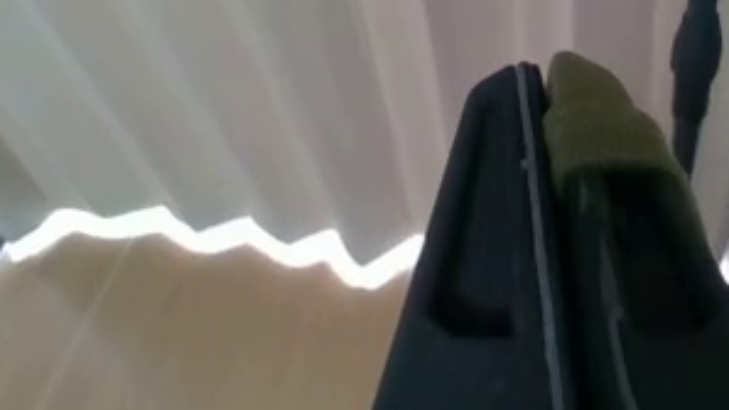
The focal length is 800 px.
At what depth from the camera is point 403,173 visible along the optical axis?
124.1cm

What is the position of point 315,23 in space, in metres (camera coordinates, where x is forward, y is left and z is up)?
(1.018, 0.060, 0.232)

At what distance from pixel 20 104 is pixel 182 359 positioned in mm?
506

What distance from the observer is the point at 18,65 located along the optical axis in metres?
1.26

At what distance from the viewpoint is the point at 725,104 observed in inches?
36.46

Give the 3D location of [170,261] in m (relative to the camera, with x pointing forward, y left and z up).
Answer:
(1.612, 0.361, -0.102)

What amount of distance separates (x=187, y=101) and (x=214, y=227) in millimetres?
371

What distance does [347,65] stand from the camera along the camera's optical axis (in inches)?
42.17

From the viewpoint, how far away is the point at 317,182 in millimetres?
1312

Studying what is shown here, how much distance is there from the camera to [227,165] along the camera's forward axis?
134.8 cm

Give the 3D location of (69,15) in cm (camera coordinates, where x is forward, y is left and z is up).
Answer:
(112.3, 39.1, 25.8)

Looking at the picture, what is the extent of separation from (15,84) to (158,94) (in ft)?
0.79

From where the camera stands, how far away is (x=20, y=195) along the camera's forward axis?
1.59m

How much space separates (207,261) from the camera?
5.213ft

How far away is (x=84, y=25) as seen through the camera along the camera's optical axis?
1.14m

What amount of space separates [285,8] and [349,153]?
28.6cm
